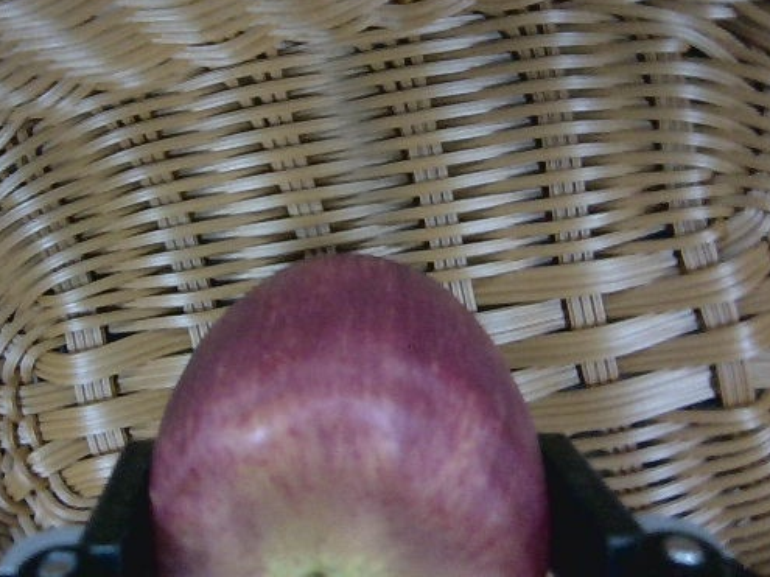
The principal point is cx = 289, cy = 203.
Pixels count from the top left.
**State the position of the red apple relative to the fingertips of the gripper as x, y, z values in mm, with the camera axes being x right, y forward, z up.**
[-2, -40, 20]

